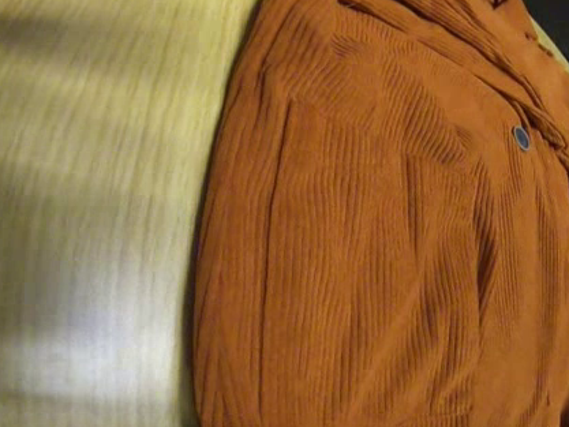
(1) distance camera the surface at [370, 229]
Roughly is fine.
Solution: 18 centimeters.
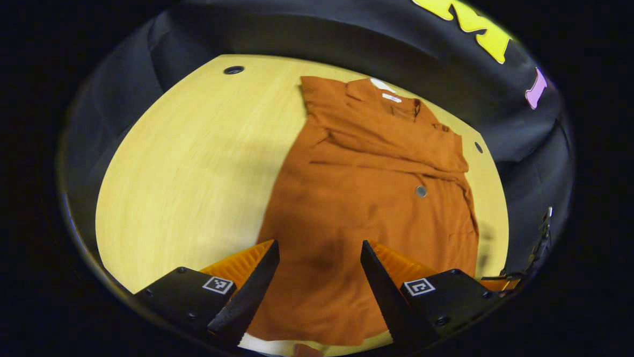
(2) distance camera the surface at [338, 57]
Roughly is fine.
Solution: 36 centimeters.
